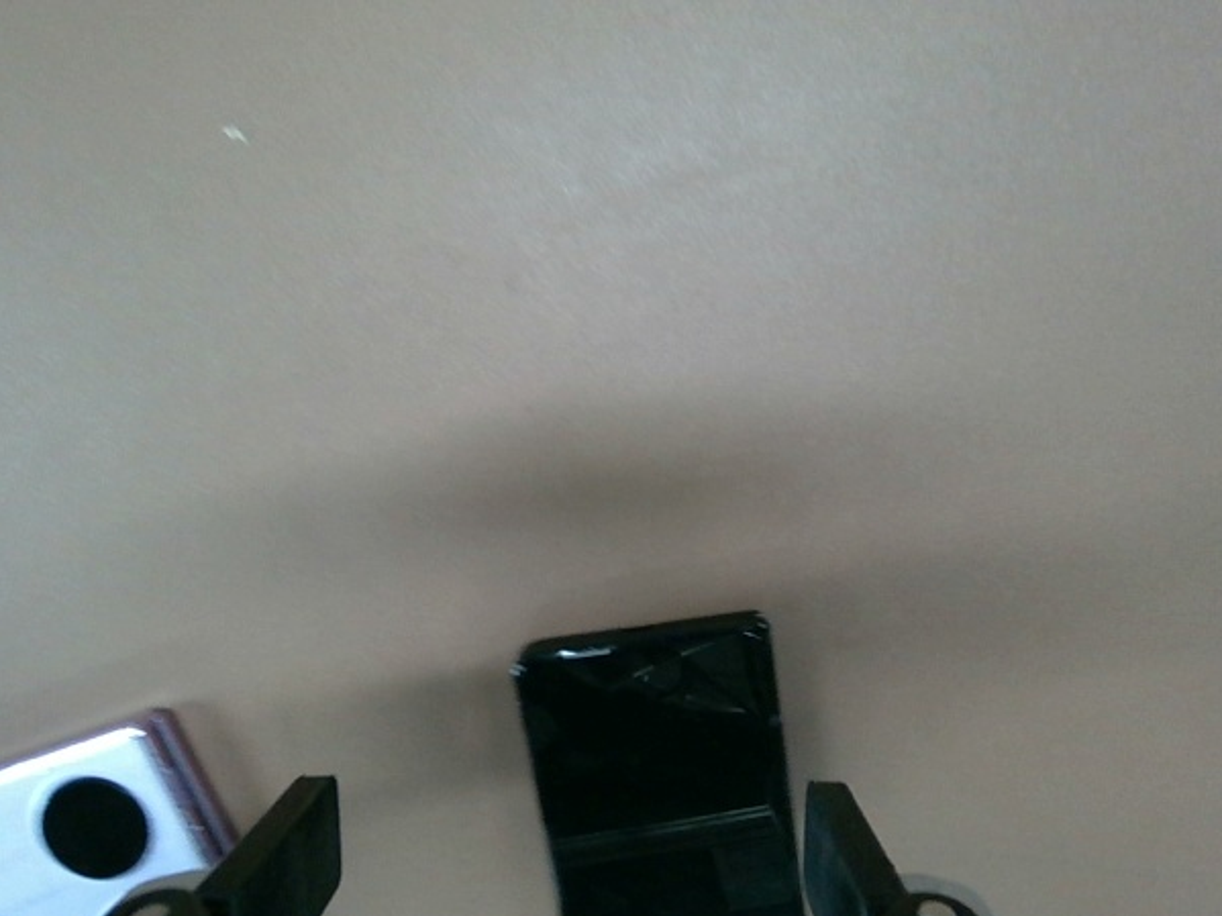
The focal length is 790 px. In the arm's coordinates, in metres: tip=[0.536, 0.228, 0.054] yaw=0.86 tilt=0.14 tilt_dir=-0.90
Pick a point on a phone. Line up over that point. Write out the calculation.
Phone: at (651, 723)
Spot straight below the gripper: (591, 685)
Offset right in the picture ≈ 0.017 m
Offset up in the picture ≈ -0.012 m
Picture right, in the arm's axes = (cos(yaw), sin(yaw)) = (cos(0.86), sin(0.86)) = (0.652, 0.758)
Picture up, in the arm's axes = (-sin(yaw), cos(yaw)) = (-0.758, 0.652)
Move = offset right × picture right + offset up × picture up = 0.017 × (0.652, 0.758) + (-0.012) × (-0.758, 0.652) = (0.020, 0.005) m
New position = tip + move = (0.536, 0.228) + (0.020, 0.005) = (0.556, 0.233) m
Length of the move = √(0.020² + 0.005²) = 0.021 m
Already lined up (within 0.02 m)? 0.021 ≥ 0.02, so no
